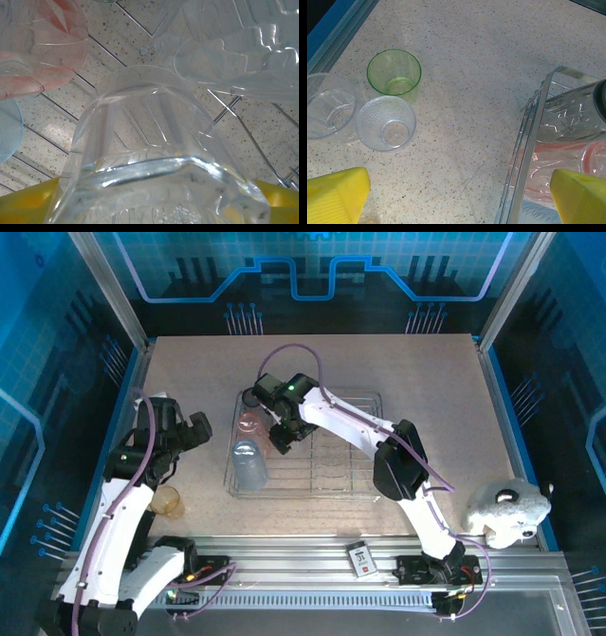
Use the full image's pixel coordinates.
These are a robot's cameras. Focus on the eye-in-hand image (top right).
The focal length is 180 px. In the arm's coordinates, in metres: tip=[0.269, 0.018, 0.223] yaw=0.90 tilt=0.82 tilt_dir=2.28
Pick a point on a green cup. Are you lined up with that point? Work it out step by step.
Green cup: at (394, 72)
Where the gripper would land if lowered straight down: (434, 175)
Gap right in the image ≈ -0.078 m
Gap up in the image ≈ 0.173 m
Image right, in the arm's axes = (cos(yaw), sin(yaw)) = (cos(0.90), sin(0.90)) = (0.622, 0.783)
Image up, in the arm's axes = (-sin(yaw), cos(yaw)) = (-0.783, 0.622)
Move = gap right × image right + gap up × image up = -0.078 × (0.622, 0.783) + 0.173 × (-0.783, 0.622) = (-0.184, 0.047) m
Goal = tip + move = (0.269, 0.018) + (-0.184, 0.047) = (0.085, 0.065) m
Distance to move = √((-0.184)² + 0.047²) = 0.190 m
Lined up (within 0.02 m)? 0.190 ≥ 0.02, so no
